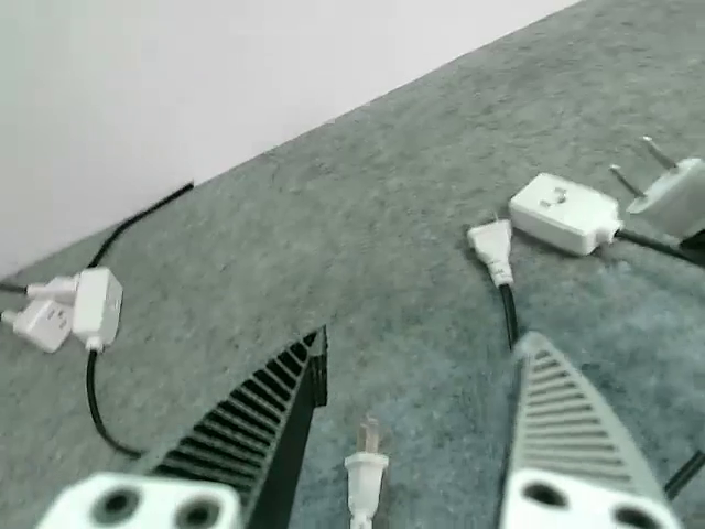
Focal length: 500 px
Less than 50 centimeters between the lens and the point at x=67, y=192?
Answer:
yes
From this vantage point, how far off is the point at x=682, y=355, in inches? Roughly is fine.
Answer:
The depth is 8 inches.
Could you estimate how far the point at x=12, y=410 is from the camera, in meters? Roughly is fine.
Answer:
Roughly 0.34 meters from the viewpoint.
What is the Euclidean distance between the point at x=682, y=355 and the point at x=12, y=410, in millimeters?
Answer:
That's roughly 397 millimeters.
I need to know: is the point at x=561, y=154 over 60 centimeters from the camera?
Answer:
no
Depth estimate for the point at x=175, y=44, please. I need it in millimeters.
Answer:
About 368 millimeters.
